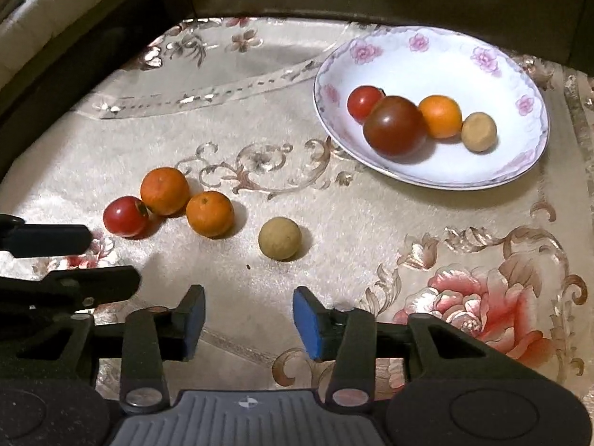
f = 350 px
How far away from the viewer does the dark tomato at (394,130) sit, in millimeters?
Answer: 200 mm.
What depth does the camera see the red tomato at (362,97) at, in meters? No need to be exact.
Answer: 0.23 m.
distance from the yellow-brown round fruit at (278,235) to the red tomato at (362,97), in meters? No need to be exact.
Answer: 0.12 m.
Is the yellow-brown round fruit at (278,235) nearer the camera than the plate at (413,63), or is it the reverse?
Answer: The yellow-brown round fruit.
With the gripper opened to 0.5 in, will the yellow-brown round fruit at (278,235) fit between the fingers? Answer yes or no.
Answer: No.
